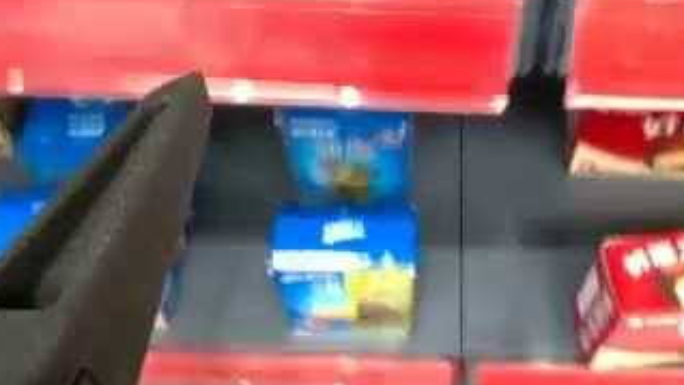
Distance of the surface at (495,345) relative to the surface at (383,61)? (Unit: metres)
0.394
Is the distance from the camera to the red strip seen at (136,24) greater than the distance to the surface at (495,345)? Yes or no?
No.
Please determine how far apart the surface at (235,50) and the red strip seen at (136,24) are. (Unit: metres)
0.032
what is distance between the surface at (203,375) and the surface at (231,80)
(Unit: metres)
0.401
